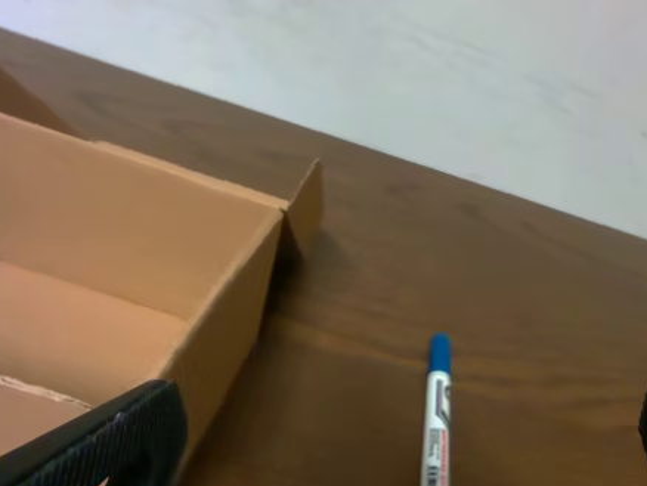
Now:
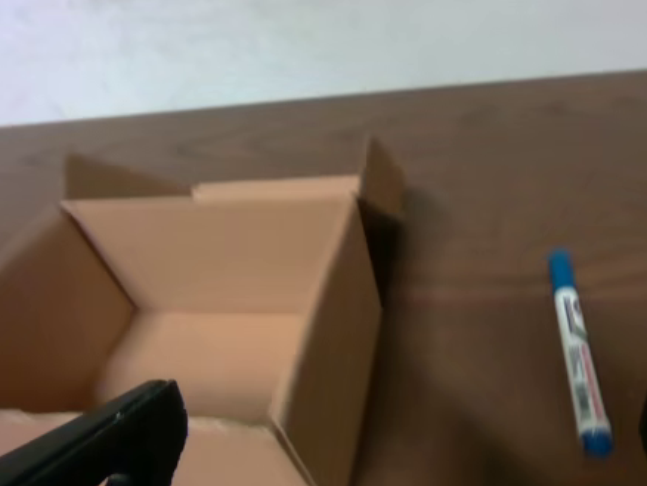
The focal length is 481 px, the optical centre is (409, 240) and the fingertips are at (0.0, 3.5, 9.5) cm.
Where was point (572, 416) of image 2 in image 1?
out of view
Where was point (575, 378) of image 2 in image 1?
[429, 459]
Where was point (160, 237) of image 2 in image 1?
[41, 174]
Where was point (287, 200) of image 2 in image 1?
[212, 191]
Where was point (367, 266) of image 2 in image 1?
[264, 289]
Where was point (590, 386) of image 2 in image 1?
[441, 471]
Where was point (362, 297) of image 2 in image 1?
[250, 316]
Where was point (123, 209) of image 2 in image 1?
[11, 123]
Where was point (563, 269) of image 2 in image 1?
[443, 354]
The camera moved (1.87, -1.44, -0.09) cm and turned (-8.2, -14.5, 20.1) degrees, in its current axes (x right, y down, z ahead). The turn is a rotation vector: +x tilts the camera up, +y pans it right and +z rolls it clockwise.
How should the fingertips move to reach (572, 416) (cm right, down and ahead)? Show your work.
Same point in image 1: out of view, so can't triangulate
Depth by eye ≈ 25.4 cm
Right of the camera = (x - centre x) × depth / focal length = (572 - 409) × 25.4 / 481 = 8.6 cm
Down from the camera = (y - centre y) × depth / focal length = (416 - 240) × 25.4 / 481 = 9.3 cm
Offset = (right, down, depth) - fingertips = (8.6, 9.3, 25.4) - (0.0, 3.5, 9.5) = (8.6, 5.8, 15.9) cm
Between the fingers? no
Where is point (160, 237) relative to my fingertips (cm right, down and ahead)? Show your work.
Same point in image 1: (41, 174)
Lens distortion: small
With the camera's turn undone = (41, 174) rotated by (8.2, 14.5, -20.1) degrees = (190, 213)
Shift in x = 190 - 160 = 30 px
Pixels from centre = 190 - 409 = -219 px
Depth = (focal length × move right - pixels from centre × move ahead) / shift = (481 × 1.87 - (-219) × (-0.09)) / 30 = (899.47 - 19.71) / 30 = 879.76 / 30 = 29.3 cm
Right of the camera = (x - centre x) × depth / focal length = (160 - 409) × 29.3 / 481 = -15.2 cm
Down from the camera = (y - centre y) × depth / focal length = (237 - 240) × 29.3 / 481 = -0.2 cm
Offset = (right, down, depth) - fingertips = (-15.2, -0.2, 29.3) - (0.0, 3.5, 9.5) = (-15.2, -3.7, 19.8) cm
Between the fingers? no
